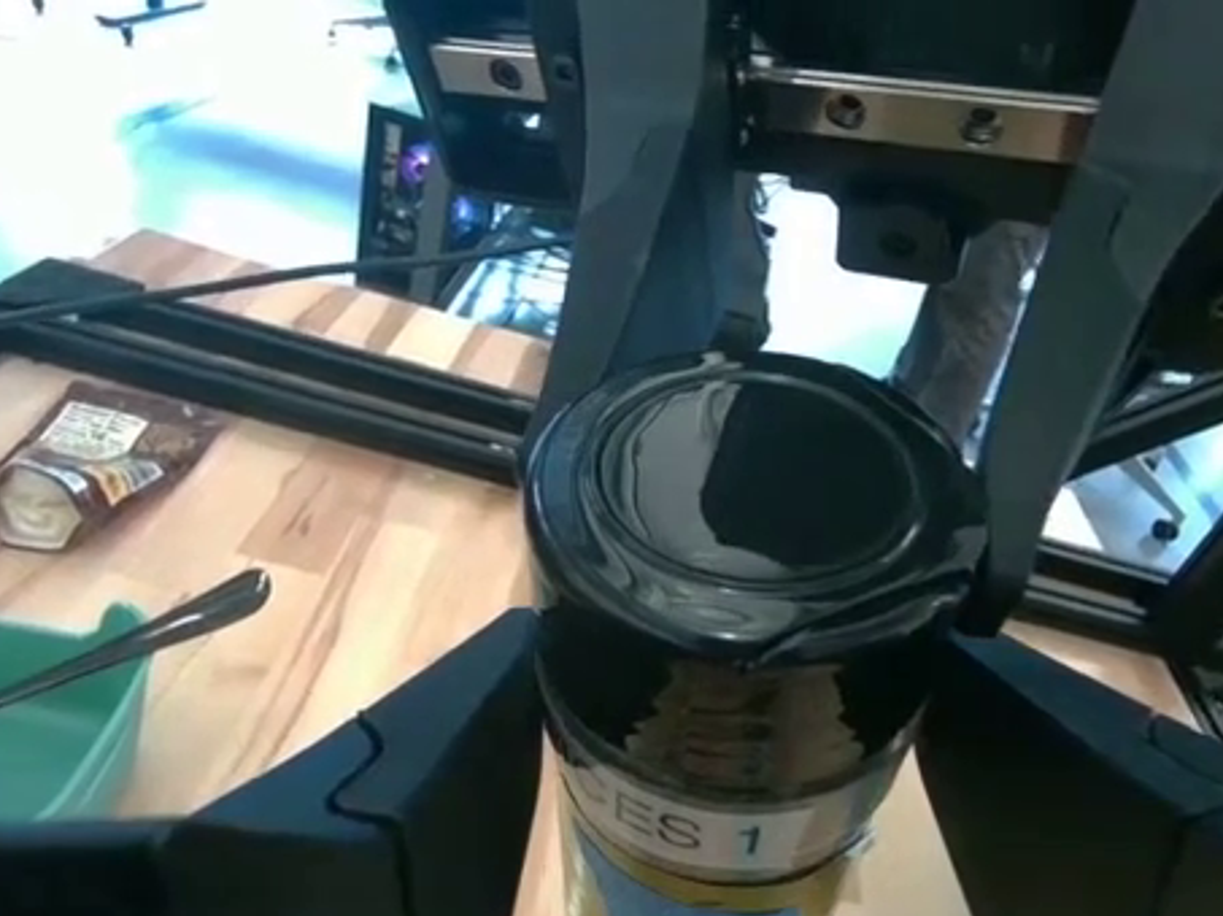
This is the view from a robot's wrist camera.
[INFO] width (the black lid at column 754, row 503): 1.7 inches
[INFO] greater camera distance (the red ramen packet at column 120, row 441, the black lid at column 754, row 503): The red ramen packet
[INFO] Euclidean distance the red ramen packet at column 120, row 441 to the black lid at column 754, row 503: 18.6 inches
